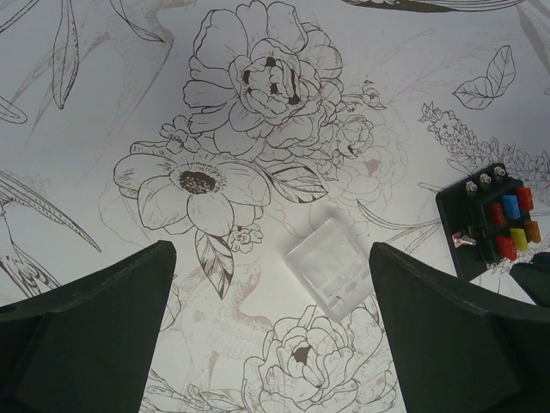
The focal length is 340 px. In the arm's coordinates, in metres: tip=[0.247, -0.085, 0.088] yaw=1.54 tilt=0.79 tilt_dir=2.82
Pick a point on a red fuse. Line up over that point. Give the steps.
Red fuse: pixel (524, 193)
Where the gripper would land: (232, 218)
Offset right in the image ≈ 0.231 m
Offset up in the image ≈ 0.014 m
Image right, in the arm's axes = (cos(yaw), sin(yaw)) = (cos(1.54), sin(1.54)) = (0.031, 1.000)
Image up, in the arm's axes = (-sin(yaw), cos(yaw)) = (-1.000, 0.031)
Move = offset right × image right + offset up × image up = 0.231 × (0.031, 1.000) + 0.014 × (-1.000, 0.031) = (-0.007, 0.231) m
New position = tip + move = (0.247, -0.085) + (-0.007, 0.231) = (0.240, 0.146) m
Length of the move = √((-0.007)² + 0.231²) = 0.231 m
Lined up to begin with (within 0.02 m)? 0.231 ≥ 0.02, so no
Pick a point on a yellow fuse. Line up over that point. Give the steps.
Yellow fuse: pixel (518, 234)
Where the gripper would land: (232, 218)
Offset right in the image ≈ 0.226 m
Offset up in the image ≈ -0.018 m
Image right, in the arm's axes = (cos(yaw), sin(yaw)) = (cos(1.54), sin(1.54)) = (0.031, 1.000)
Image up, in the arm's axes = (-sin(yaw), cos(yaw)) = (-1.000, 0.031)
Move = offset right × image right + offset up × image up = 0.226 × (0.031, 1.000) + (-0.018) × (-1.000, 0.031) = (0.025, 0.225) m
New position = tip + move = (0.247, -0.085) + (0.025, 0.225) = (0.272, 0.140) m
Length of the move = √(0.025² + 0.225²) = 0.226 m
Lined up to begin with (within 0.02 m)? 0.226 ≥ 0.02, so no
